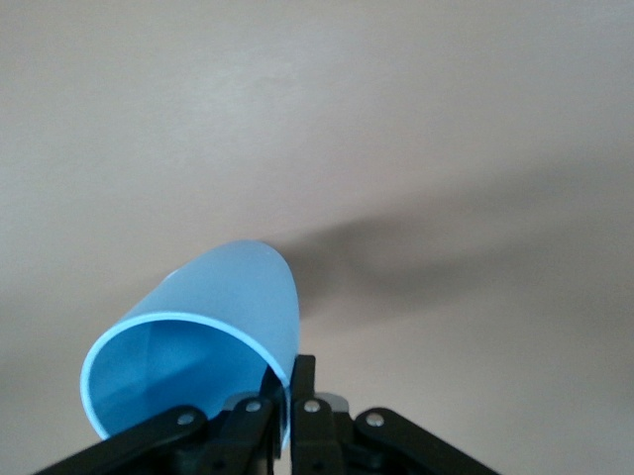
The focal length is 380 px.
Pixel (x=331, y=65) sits 33.2cm from the camera.
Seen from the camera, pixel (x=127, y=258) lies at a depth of 39.2cm.
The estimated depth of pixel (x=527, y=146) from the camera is 33.5cm.
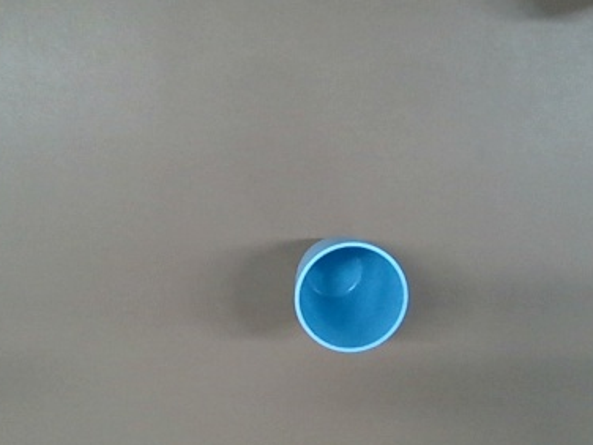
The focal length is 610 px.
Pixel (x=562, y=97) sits 52.1cm from the camera.
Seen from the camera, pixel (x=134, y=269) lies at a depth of 51.9cm.
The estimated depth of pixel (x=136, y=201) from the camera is 51.2cm.
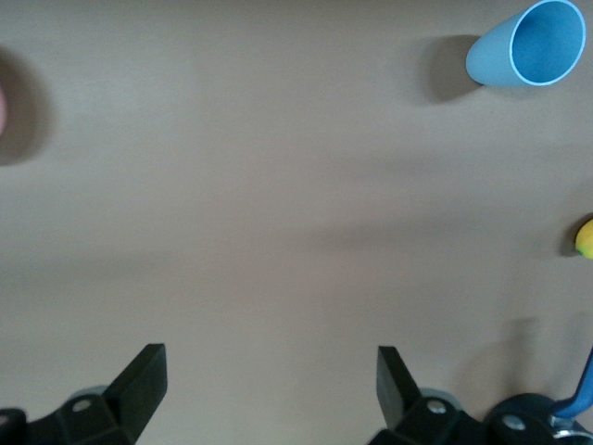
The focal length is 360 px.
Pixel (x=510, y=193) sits 50.1cm from the camera.
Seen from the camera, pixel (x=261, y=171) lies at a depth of 46.1cm.
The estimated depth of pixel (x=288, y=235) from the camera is 48.9cm.
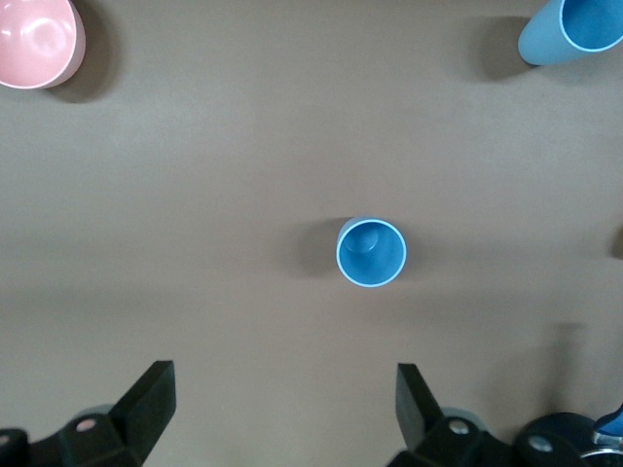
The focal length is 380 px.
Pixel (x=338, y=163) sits 50.8cm from the camera.
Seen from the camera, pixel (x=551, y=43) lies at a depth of 41.3cm.
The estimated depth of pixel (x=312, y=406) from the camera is 58.2cm.
